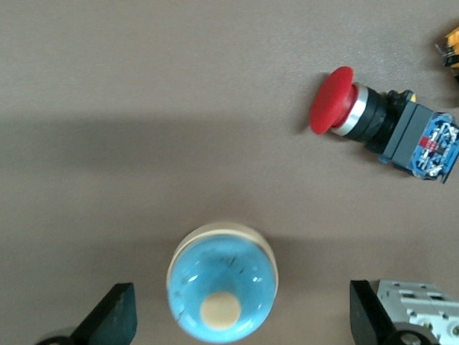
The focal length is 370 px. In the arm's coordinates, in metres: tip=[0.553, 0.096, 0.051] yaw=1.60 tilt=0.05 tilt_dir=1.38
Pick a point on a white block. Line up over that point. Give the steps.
White block: at (427, 305)
Spot straight below the gripper: (242, 264)
Gap right in the image ≈ 0.101 m
Gap up in the image ≈ -0.029 m
Image right, in the arm's axes = (cos(yaw), sin(yaw)) = (cos(1.60), sin(1.60)) = (-0.029, 1.000)
Image up, in the arm's axes = (-sin(yaw), cos(yaw)) = (-1.000, -0.029)
Move = gap right × image right + gap up × image up = 0.101 × (-0.029, 1.000) + (-0.029) × (-1.000, -0.029) = (0.026, 0.102) m
Target = tip + move = (0.553, 0.096) + (0.026, 0.102) = (0.579, 0.198) m
Distance to move = √(0.026² + 0.102²) = 0.105 m
Lined up before moving (within 0.02 m)? 0.105 ≥ 0.02, so no
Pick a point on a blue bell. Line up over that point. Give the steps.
Blue bell: at (221, 284)
Spot straight below the gripper: (242, 264)
Gap right in the image ≈ -0.011 m
Gap up in the image ≈ -0.008 m
Image right, in the arm's axes = (cos(yaw), sin(yaw)) = (cos(1.60), sin(1.60)) = (-0.029, 1.000)
Image up, in the arm's axes = (-sin(yaw), cos(yaw)) = (-1.000, -0.029)
Move = gap right × image right + gap up × image up = -0.011 × (-0.029, 1.000) + (-0.008) × (-1.000, -0.029) = (0.008, -0.011) m
Target = tip + move = (0.553, 0.096) + (0.008, -0.011) = (0.561, 0.085) m
Distance to move = √(0.008² + (-0.011)²) = 0.014 m
Lined up before moving (within 0.02 m)? 0.014 < 0.02, so yes
